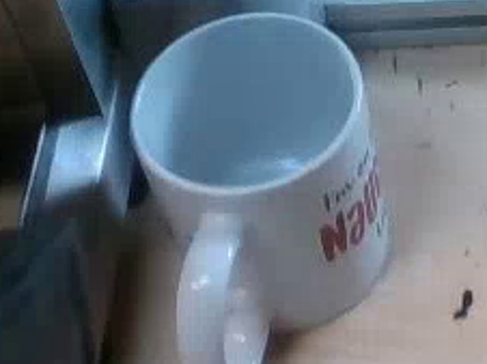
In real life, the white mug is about one hundred twenty millimetres long.
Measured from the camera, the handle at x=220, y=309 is four hundred twenty-six millimetres away.
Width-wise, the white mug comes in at seventy-five millimetres.
